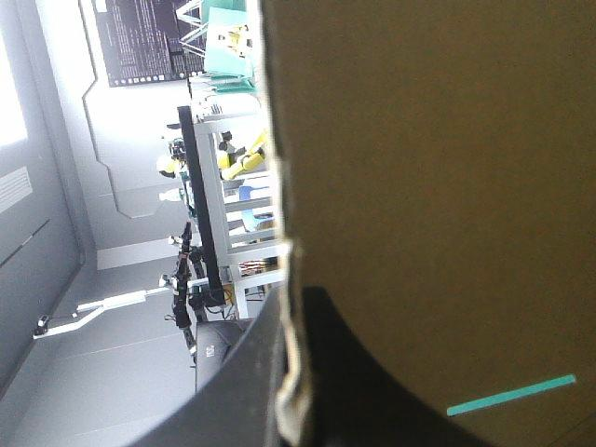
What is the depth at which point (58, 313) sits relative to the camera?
4.17m

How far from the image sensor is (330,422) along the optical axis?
63mm

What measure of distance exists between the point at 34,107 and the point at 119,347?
234.0 centimetres

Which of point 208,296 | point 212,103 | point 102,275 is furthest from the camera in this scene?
point 102,275

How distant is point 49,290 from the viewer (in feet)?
13.74

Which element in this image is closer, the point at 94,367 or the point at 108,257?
the point at 94,367

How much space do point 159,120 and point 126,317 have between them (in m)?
1.96

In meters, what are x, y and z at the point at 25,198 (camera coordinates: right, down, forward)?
(-2.281, -0.016, 3.951)

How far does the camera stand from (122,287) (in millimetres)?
4687

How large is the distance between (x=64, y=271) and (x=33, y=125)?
1418 millimetres

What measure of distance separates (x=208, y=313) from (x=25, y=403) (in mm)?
2261

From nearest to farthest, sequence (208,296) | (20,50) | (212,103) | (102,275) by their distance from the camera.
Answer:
(208,296)
(212,103)
(20,50)
(102,275)

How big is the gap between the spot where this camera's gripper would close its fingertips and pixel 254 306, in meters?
2.04

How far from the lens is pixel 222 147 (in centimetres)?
345.4

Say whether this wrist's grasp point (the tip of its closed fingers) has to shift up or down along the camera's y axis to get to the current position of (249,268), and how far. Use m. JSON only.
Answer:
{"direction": "down", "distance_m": 0.269}

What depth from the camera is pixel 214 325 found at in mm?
1696

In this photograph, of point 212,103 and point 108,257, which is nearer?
point 212,103

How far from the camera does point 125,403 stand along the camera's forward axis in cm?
328.1

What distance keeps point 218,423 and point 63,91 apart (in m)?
5.10

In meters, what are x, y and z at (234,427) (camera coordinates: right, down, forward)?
(-0.008, 0.030, 0.062)

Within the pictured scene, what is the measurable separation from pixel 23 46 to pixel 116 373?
9.929ft

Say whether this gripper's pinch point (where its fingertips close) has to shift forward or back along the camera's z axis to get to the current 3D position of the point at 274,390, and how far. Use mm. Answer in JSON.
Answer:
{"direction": "back", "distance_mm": 47}

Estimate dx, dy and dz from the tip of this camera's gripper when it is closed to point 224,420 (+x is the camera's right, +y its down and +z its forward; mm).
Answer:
(-11, -1, -56)

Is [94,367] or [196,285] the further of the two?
[94,367]

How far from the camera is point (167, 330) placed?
3.97 metres

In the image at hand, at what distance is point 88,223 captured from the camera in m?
4.92

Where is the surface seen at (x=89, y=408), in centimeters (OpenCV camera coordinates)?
(-143.4, 146.0, 326.7)
